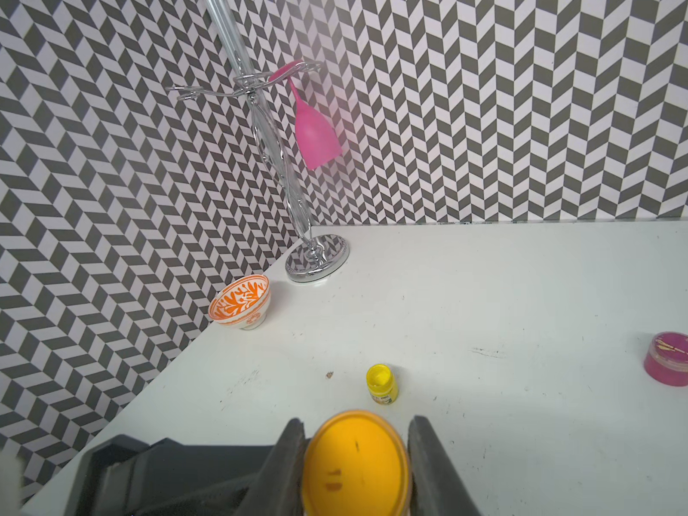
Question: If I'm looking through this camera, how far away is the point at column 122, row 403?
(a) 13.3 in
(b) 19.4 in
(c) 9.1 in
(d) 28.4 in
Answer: (b) 19.4 in

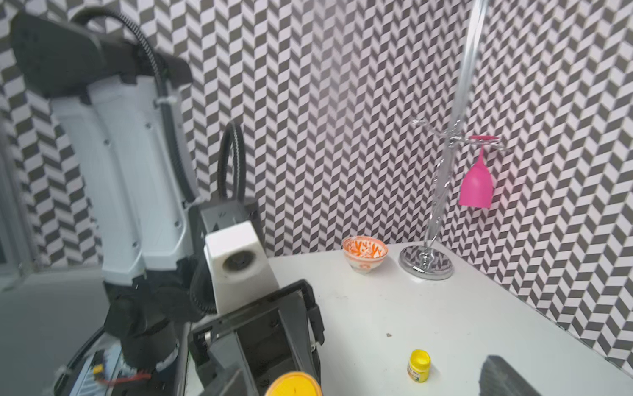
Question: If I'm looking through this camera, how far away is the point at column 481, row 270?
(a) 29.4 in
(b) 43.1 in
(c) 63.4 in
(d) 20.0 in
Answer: (a) 29.4 in

